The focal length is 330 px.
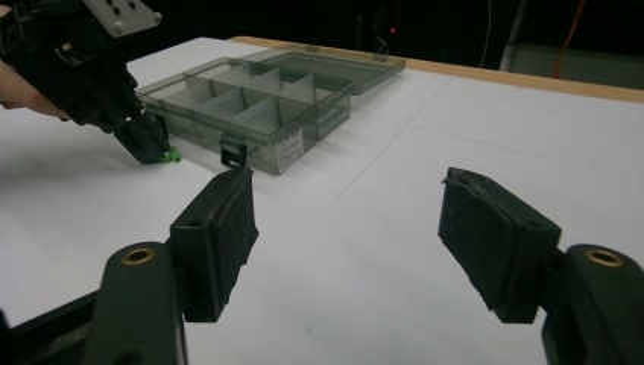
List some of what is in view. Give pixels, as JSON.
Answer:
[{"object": "box", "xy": [251, 107]}]

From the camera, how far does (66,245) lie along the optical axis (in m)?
0.23

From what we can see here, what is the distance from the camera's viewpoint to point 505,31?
1466mm

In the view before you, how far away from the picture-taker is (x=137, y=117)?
29.1 cm

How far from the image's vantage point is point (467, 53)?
1616 millimetres

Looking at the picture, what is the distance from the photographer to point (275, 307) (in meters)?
0.18

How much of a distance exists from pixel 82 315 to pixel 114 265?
11mm

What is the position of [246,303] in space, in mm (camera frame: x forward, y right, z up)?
(188, -42, -69)

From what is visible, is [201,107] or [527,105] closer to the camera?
[201,107]

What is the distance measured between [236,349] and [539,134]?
0.32 meters

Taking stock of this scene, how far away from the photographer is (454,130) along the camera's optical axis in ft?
1.08

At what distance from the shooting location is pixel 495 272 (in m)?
0.08

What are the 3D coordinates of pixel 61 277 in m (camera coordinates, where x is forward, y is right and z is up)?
(0.210, -0.166, -0.061)

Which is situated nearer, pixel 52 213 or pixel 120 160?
pixel 52 213

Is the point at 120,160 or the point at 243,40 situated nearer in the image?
the point at 120,160

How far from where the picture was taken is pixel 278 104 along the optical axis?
319 millimetres

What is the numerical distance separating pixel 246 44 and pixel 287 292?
542 mm

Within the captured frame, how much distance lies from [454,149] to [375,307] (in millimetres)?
181
